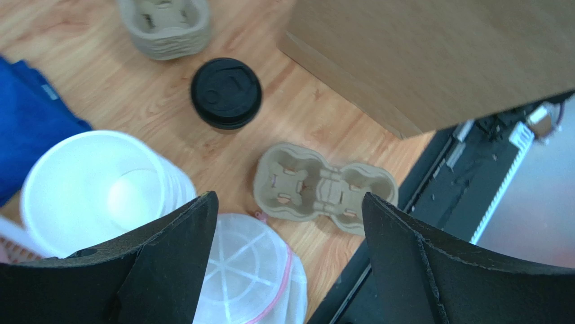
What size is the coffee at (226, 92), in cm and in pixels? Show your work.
Actual span: about 8.7 cm
Edge pixels: (226, 57), (226, 129)
Apparent span = 129 - 57 = 72 px
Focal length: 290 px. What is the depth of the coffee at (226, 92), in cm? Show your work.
Distance from the camera = focal length * actual span / apparent span = 290 * 8.7 / 72 = 35.0 cm
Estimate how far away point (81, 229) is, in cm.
22.6
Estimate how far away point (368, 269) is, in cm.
46.1
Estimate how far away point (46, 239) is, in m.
0.19
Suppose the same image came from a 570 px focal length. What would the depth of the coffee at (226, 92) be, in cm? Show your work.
Distance from the camera = focal length * actual span / apparent span = 570 * 8.7 / 72 = 68.9 cm
